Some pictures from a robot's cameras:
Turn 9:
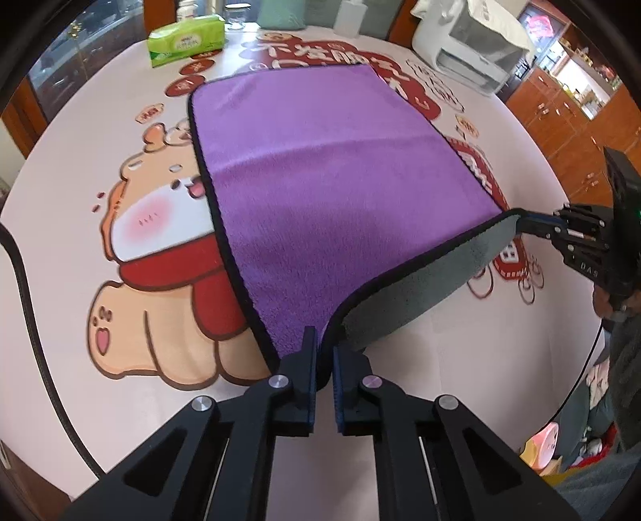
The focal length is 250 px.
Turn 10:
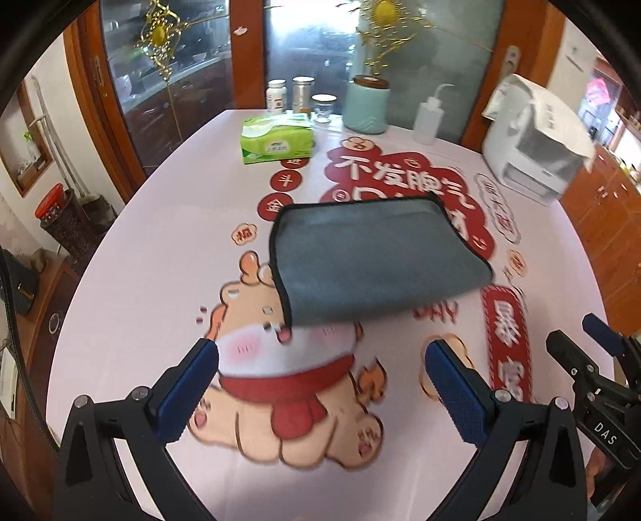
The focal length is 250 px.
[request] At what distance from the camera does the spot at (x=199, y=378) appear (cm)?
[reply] 8.9
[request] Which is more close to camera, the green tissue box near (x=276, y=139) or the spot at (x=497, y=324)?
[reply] spot at (x=497, y=324)
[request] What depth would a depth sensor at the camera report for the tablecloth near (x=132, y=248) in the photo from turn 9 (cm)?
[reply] 14.4
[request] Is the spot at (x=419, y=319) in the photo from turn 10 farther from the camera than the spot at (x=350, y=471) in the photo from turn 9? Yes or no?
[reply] yes
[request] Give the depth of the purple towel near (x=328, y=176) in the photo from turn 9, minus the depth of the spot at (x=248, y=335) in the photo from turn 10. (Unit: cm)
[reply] -7.1
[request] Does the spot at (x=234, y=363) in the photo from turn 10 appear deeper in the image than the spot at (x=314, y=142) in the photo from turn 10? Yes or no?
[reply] no
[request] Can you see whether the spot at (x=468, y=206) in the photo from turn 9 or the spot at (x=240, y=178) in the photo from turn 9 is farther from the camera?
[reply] spot at (x=468, y=206) in the photo from turn 9
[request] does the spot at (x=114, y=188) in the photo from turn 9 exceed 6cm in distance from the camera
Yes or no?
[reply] yes
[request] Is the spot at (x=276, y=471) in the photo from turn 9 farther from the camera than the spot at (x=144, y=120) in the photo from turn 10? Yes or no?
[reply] no
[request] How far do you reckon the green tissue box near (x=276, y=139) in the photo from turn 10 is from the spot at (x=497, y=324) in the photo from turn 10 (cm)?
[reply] 46.9
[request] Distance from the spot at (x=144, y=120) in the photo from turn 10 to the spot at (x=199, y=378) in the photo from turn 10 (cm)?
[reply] 111.4
